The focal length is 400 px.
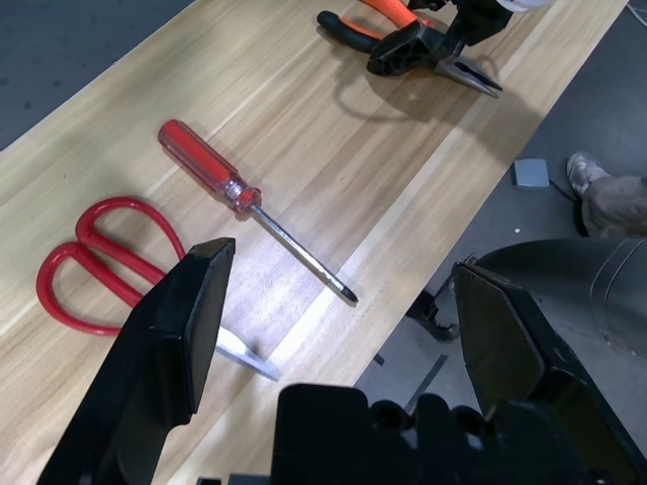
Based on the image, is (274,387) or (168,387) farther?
(274,387)

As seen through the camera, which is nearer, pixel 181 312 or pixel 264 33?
pixel 181 312

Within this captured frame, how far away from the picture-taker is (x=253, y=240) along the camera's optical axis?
27.4 cm

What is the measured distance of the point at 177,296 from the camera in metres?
0.091

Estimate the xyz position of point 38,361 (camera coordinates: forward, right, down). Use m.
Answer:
(0.250, -0.178, 0.074)

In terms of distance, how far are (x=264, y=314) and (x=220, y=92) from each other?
175 millimetres

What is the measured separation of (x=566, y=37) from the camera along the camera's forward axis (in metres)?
0.321

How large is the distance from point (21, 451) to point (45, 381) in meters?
0.039

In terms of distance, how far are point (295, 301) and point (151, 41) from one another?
0.241 metres

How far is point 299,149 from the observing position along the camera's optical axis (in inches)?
11.54

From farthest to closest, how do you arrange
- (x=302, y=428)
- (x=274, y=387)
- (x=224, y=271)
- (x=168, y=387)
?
(x=274, y=387)
(x=224, y=271)
(x=168, y=387)
(x=302, y=428)

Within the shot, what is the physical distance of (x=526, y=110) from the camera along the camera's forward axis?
302 mm

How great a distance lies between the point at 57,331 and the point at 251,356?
4.98 inches

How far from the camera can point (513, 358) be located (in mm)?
88

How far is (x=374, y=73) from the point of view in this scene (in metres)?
0.311

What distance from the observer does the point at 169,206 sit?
0.282 meters

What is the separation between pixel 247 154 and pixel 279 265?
8.7 centimetres

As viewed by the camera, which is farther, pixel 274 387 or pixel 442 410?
pixel 274 387

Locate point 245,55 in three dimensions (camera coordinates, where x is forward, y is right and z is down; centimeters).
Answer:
(31.7, -6.1, -15.1)

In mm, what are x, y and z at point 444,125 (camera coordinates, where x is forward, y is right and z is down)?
(298, 92, -89)

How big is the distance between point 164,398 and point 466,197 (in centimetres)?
24.8

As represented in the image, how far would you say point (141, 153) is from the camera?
0.962 ft

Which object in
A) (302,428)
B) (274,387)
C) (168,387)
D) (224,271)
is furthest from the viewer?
(274,387)
